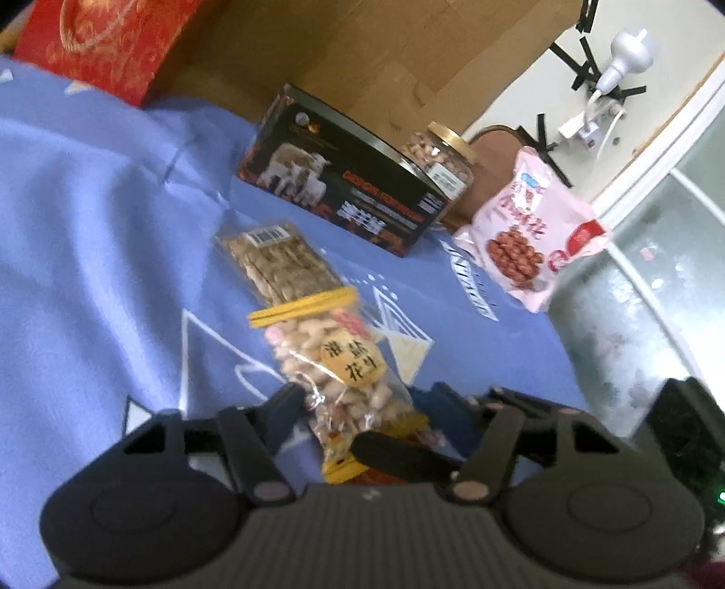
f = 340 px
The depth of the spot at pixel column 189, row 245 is 17.3 centimeters.
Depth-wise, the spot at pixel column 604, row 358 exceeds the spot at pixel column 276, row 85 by 23.8 centimeters.
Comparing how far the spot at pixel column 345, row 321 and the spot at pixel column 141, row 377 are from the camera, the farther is the spot at pixel column 345, row 321.
